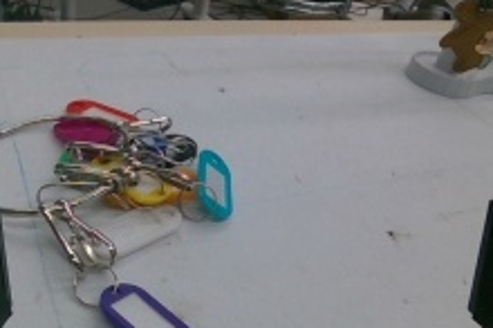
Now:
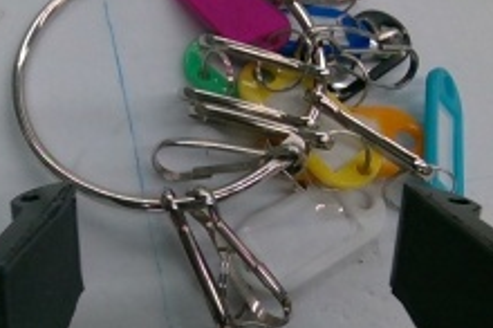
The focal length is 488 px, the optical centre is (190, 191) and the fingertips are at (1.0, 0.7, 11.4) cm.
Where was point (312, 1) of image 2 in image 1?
[132, 127]
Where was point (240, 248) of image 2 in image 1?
[84, 226]
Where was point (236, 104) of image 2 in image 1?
[85, 168]
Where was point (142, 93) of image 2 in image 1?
[35, 177]
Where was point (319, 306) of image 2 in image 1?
[143, 266]
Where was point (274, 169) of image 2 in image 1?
[104, 190]
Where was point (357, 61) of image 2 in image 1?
[159, 150]
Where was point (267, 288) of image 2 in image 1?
[100, 241]
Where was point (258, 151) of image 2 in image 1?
[95, 183]
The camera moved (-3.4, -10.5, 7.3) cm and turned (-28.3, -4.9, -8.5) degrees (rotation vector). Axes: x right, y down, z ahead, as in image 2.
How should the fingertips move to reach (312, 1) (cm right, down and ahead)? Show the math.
Same point in image 1: (132, 127)
Lens distortion: small
With the camera's turn undone = (132, 127) rotated by (28.3, 4.9, 8.5) degrees = (200, -165)
Shift in y = -165 − 1 = -166 px
Pixels from centre = -165 − 191 = -356 px
Depth = (focal length × move down − pixels from centre × move ahead) ÷ shift = (488 × (-10.5) − (-356) × 7.3) ÷ (-166) = (-5124 − (-2598.8)) ÷ (-166) = -2525.2 ÷ (-166) = 15.2 cm
Right of the camera = (x − centre x) × depth ÷ focal length = (312 − 190) × 15.2 ÷ 488 = 3.8 cm
Down from the camera = (y − centre y) × depth ÷ focal length = (1 − 191) × 15.2 ÷ 488 = -5.9 cm
Offset = (right, down, depth) − fingertips = (3.8, -5.9, 15.2) − (1.0, 0.7, 11.4) = (2.8, -6.6, 3.8) cm
Would the fingertips close on that exact spot? no
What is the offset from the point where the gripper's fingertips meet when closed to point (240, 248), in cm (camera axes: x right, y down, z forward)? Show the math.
Same point in image 1: (84, 226)
Lens distortion: small
With the camera's turn undone = (84, 226) rotated by (28.3, 4.9, 8.5) degrees = (134, -41)
Shift in y = -41 − 248 = -289 px
Pixels from centre = -41 − 191 = -232 px
Depth = (focal length × move down − pixels from centre × move ahead) ÷ shift = (488 × (-10.5) − (-232) × 7.3) ÷ (-289) = (-5124 − (-1693.6)) ÷ (-289) = -3430.4 ÷ (-289) = 11.9 cm
Right of the camera = (x − centre x) × depth ÷ focal length = (240 − 190) × 11.9 ÷ 488 = 1.2 cm
Down from the camera = (y − centre y) × depth ÷ focal length = (248 − 191) × 11.9 ÷ 488 = 1.4 cm
Offset = (right, down, depth) − fingertips = (1.2, 1.4, 11.9) − (1.0, 0.7, 11.4) = (0.2, 0.7, 0.5) cm
Would the fingertips close on that exact spot? yes
